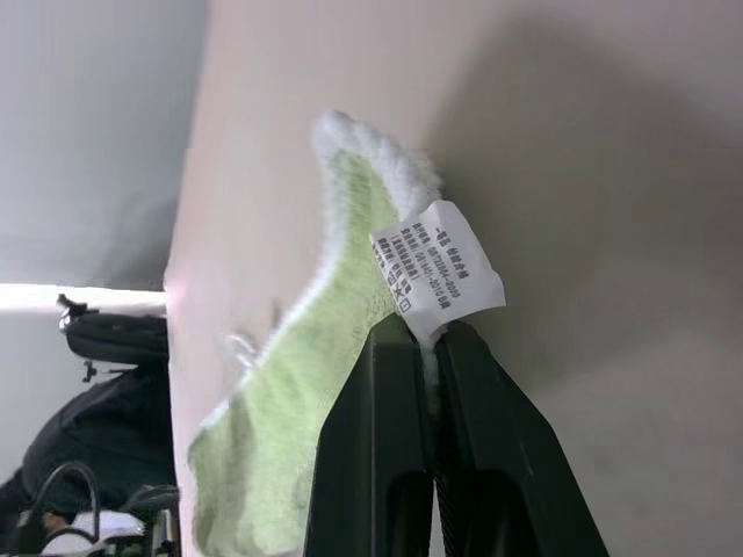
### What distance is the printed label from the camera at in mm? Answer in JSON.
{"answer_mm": 83}

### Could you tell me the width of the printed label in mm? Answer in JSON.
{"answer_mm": 18}

